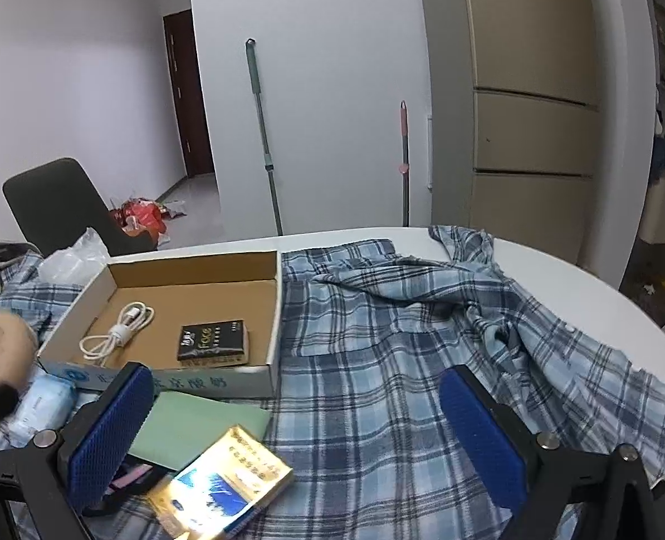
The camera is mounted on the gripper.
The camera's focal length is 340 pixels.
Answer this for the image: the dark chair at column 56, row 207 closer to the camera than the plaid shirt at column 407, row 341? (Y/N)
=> N.
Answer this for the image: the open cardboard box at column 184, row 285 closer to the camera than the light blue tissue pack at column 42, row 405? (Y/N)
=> N.
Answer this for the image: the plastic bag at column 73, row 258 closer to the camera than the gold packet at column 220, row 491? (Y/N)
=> N.
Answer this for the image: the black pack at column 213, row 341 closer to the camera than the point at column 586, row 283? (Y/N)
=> Y.
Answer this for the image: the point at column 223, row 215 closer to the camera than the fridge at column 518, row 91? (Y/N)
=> N.
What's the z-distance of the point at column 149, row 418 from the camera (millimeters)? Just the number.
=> 225
